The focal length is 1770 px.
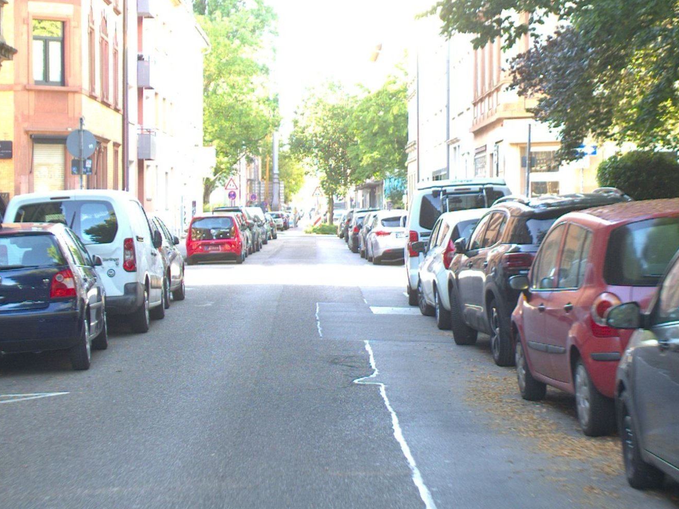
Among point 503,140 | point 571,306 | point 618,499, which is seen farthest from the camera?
point 503,140

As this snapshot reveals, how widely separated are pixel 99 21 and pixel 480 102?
56.8 ft

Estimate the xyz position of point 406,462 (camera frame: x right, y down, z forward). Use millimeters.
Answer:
(411, 1265, 10877)

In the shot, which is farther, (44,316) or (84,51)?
(84,51)

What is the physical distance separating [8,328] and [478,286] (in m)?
5.67

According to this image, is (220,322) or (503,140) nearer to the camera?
(220,322)

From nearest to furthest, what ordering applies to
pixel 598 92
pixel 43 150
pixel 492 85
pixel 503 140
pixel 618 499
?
pixel 618 499 < pixel 598 92 < pixel 43 150 < pixel 503 140 < pixel 492 85

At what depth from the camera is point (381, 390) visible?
15139 mm

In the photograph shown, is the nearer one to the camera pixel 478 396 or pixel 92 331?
pixel 478 396

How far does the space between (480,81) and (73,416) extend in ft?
171

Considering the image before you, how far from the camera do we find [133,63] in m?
60.0

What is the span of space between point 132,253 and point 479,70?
44152mm

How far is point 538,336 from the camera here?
47.6ft

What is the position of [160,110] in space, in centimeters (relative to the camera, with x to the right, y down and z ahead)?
(-693, -553, 6857)

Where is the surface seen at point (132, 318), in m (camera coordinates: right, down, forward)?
(-2.59, 0.79, 22.24)

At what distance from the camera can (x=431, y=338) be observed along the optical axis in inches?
819

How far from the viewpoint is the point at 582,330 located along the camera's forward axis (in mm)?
12648

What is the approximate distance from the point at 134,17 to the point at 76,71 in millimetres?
9689

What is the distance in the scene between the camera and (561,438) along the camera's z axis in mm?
12104

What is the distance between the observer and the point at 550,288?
13994 millimetres

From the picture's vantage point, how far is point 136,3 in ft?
197

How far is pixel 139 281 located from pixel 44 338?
4666 mm

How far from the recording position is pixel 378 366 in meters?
17.3
